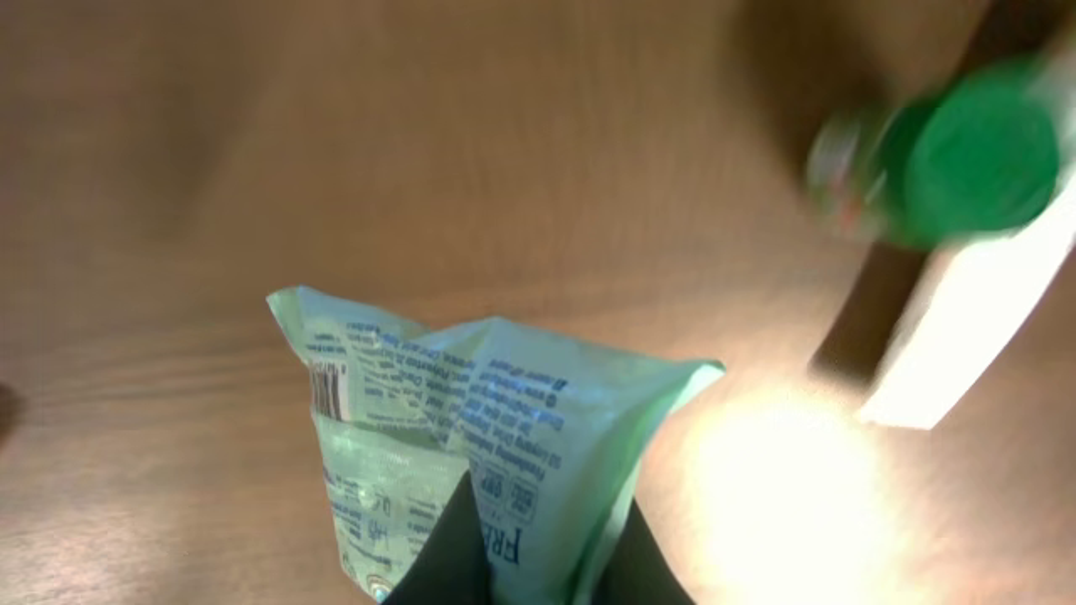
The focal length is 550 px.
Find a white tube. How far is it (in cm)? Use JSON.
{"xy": [974, 328], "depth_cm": 28.3}
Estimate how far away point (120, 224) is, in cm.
27.9
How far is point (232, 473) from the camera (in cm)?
31.3
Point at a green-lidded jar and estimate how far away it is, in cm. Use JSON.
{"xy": [967, 148], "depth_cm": 20.8}
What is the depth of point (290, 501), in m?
0.319
